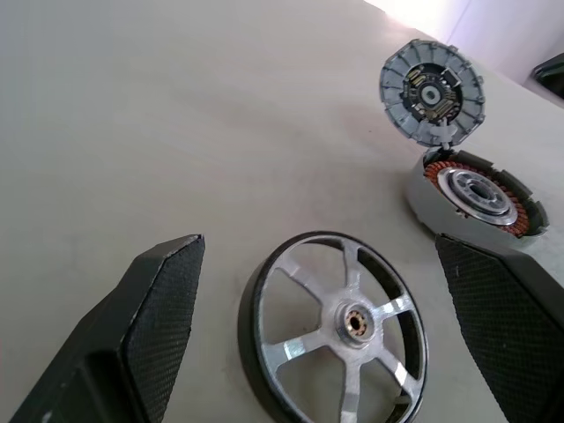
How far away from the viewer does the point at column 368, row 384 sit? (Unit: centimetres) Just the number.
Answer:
14.3
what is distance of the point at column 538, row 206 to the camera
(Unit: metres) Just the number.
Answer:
0.228
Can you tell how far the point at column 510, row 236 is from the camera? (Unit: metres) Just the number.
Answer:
0.197
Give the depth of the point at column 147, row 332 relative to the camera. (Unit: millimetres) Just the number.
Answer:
64
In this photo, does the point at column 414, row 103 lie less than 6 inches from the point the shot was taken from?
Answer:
no
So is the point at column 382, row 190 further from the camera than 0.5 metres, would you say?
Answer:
no
